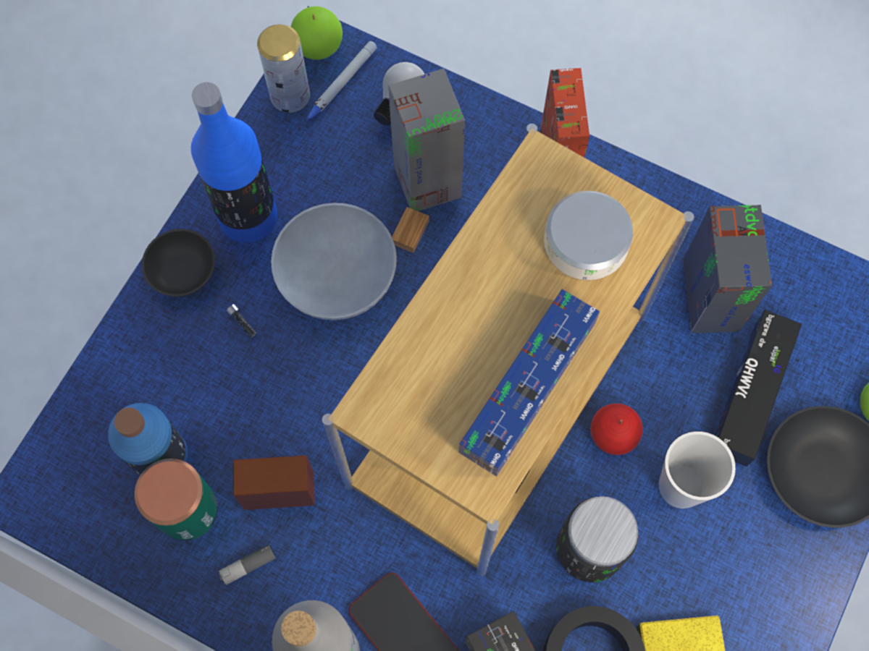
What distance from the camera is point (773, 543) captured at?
1.404 meters

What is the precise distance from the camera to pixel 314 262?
1519 millimetres

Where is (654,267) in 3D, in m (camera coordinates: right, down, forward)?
(0.219, -0.058, 1.198)

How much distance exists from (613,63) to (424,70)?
1004mm

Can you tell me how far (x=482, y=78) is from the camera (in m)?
2.509

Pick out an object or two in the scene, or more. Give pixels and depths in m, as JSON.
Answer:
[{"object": "bowl", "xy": [178, 262], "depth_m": 1.520}, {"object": "block", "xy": [410, 229], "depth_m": 1.522}]

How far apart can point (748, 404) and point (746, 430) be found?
0.031 meters

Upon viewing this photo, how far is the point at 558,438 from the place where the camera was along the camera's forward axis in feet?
4.687

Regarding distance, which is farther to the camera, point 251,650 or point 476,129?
point 476,129

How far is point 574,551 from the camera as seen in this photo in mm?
1297

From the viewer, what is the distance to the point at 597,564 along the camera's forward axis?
1.279 metres

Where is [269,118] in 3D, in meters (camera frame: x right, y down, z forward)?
(-0.220, -0.275, 1.594)

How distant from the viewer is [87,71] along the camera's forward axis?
99.02 inches

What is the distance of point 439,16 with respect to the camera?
2.559 metres

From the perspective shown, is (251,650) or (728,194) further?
(728,194)

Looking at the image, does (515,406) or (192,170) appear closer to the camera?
(515,406)

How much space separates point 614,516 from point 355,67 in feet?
2.298

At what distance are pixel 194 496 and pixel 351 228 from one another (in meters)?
0.404
